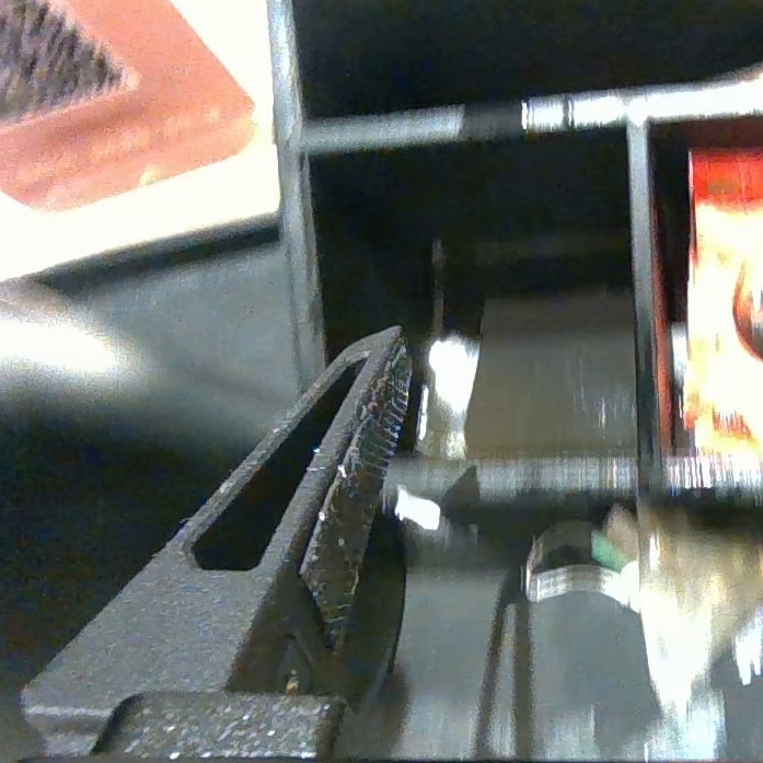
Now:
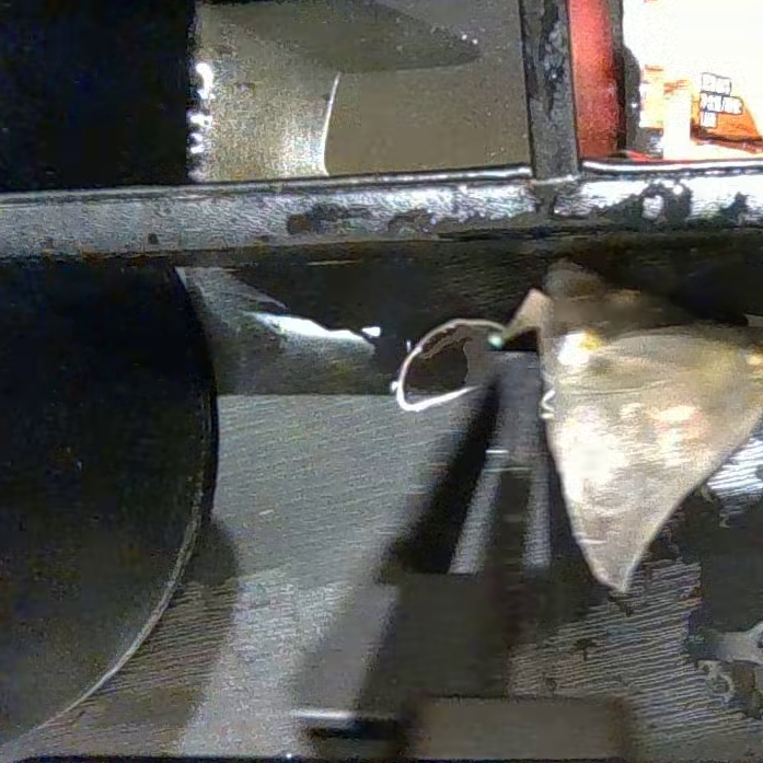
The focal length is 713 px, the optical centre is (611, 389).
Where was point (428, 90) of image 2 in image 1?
[557, 389]
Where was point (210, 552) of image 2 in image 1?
[389, 681]
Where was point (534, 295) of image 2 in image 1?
[617, 508]
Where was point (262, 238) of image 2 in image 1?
[502, 488]
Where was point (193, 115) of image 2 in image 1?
[418, 401]
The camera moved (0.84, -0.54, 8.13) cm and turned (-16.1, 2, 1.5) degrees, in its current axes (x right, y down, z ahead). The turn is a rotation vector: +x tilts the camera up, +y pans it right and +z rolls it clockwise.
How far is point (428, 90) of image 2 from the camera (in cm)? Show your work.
Same point in image 1: (557, 389)
Lens distortion: small
With the camera's turn undone = (557, 389) rotated by (16.1, -2, -1.5) degrees = (526, 185)
Disparity in x = 526 − 428 = 98 px
Pixels from centre = 526 − 611 = -85 px
Depth = (focal length × move right − pixels from centre × move ahead) / disparity = (713 × 0.84 − (-85) × 8.13) / 98 = (598.92 − (-691.05)) / 98 = 1289.97 / 98 = 13.2 cm
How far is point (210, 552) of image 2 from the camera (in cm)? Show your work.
Same point in image 1: (389, 681)
Lens distortion: small
With the camera's turn undone = (389, 681) rotated by (16.1, -2, -1.5) degrees = (383, 473)
Disparity in x = 383 − 210 = 173 px
Pixels from centre = 383 − 611 = -228 px
Depth = (focal length × move right − pixels from centre × move ahead) / disparity = (713 × 0.84 − (-228) × 8.13) / 173 = (598.92 − (-1853.64)) / 173 = 2452.56 / 173 = 14.2 cm
